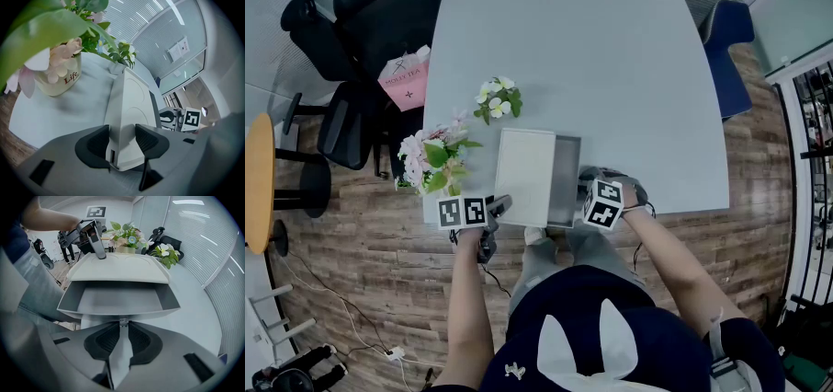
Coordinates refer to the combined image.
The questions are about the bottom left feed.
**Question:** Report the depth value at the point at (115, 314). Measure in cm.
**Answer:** approximately 9.4 cm

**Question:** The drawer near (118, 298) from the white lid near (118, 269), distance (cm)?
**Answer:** approximately 7.9 cm

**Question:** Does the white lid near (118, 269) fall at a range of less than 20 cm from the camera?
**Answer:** yes

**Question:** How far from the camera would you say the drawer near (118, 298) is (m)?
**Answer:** approximately 0.160 m

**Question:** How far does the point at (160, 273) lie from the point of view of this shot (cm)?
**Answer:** approximately 13.9 cm

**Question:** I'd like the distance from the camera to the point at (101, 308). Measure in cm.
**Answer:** approximately 14.1 cm

